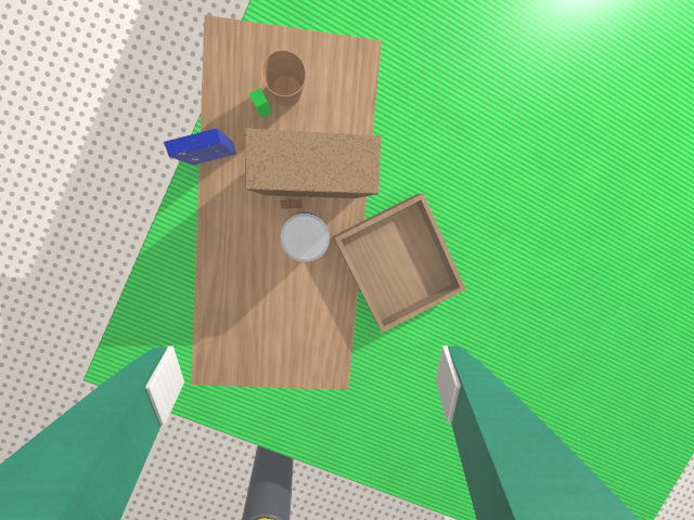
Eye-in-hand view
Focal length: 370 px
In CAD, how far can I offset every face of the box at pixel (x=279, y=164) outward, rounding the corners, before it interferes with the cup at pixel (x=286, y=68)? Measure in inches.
3

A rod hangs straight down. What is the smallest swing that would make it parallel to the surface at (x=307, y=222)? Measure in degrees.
88

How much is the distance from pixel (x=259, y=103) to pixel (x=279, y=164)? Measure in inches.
7

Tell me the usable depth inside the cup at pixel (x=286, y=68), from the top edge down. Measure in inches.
3

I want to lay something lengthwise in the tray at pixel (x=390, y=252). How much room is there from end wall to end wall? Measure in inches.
6

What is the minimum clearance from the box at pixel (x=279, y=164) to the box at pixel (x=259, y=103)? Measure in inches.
2

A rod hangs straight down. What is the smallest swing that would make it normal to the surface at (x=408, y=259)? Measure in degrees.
0

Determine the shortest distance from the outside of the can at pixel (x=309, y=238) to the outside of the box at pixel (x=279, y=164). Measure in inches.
1

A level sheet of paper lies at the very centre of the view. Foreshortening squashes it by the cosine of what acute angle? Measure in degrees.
10

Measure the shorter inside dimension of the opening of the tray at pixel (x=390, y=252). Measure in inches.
6

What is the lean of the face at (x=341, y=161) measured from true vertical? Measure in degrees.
90

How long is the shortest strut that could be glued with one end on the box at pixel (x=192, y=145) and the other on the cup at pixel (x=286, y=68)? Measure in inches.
3

